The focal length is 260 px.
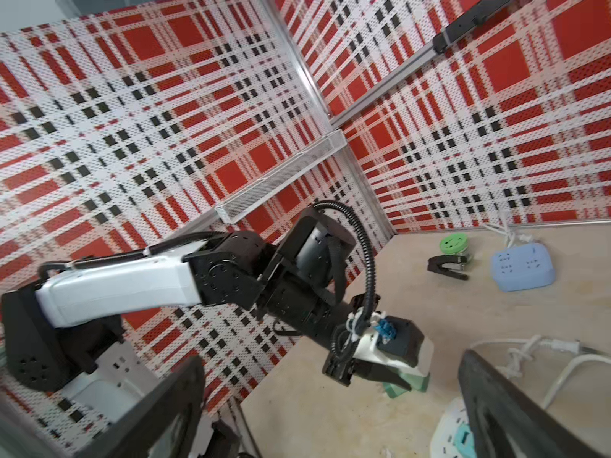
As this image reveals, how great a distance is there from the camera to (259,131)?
31.68 inches

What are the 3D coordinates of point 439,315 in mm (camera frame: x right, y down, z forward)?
(286, 171, 525)

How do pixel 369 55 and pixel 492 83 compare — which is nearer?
pixel 492 83

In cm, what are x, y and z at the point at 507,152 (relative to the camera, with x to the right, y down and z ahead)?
(48.2, -17.2, 56.6)

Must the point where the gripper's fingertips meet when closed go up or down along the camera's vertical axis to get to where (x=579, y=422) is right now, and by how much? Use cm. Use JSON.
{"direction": "down", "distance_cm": 16.4}

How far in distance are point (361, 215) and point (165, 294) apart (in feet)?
2.583

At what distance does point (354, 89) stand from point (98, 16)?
0.654 metres

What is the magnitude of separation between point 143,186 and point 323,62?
0.619 m

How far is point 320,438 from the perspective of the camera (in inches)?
18.43

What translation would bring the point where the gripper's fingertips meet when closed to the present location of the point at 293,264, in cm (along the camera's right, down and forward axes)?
(-2.0, -1.3, 18.5)

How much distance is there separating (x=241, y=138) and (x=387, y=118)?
0.440m

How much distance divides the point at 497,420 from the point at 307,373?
0.626 meters

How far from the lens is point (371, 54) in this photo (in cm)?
66.8

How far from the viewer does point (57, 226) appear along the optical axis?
0.595 meters

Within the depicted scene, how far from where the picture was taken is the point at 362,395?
486 mm

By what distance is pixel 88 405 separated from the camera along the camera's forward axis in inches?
13.90

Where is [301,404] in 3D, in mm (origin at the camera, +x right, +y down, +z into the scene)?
(-6, 352, 561)

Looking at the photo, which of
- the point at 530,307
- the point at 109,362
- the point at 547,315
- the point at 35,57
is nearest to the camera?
the point at 109,362

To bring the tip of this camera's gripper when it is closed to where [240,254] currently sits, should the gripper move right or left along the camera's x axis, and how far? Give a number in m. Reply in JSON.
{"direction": "left", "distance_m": 0.074}

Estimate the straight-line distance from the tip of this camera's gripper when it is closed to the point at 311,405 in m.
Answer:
0.535

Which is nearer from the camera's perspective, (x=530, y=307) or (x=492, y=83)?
(x=530, y=307)

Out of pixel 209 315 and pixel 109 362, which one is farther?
pixel 209 315

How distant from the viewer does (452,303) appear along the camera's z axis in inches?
20.80

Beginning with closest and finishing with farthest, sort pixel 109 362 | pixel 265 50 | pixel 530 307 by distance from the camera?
pixel 109 362
pixel 530 307
pixel 265 50

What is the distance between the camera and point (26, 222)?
575mm

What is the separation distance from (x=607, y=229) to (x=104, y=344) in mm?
857

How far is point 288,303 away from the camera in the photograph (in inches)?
11.41
